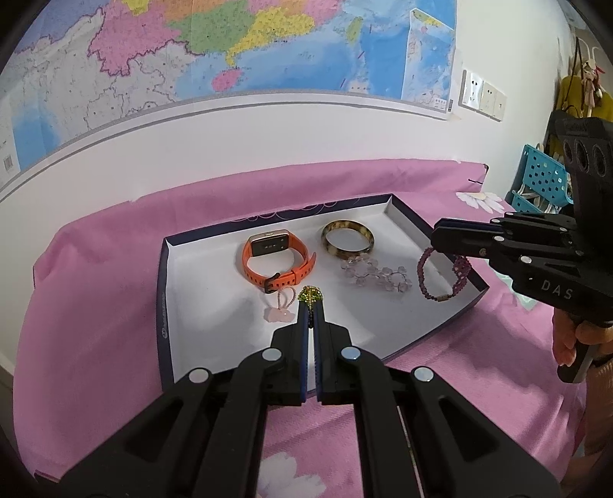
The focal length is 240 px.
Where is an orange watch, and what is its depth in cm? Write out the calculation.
Location: (269, 243)
Edge pixels: (249, 237), (299, 282)
Apparent span = sqrt((299 - 249)^2 + (282 - 237)^2) = 67 px
Actual span: about 6.8 cm
Depth = focal length * actual span / apparent span = 240 * 6.8 / 67 = 24.4 cm
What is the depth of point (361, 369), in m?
0.070
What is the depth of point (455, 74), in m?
0.307
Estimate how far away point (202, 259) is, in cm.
23.8
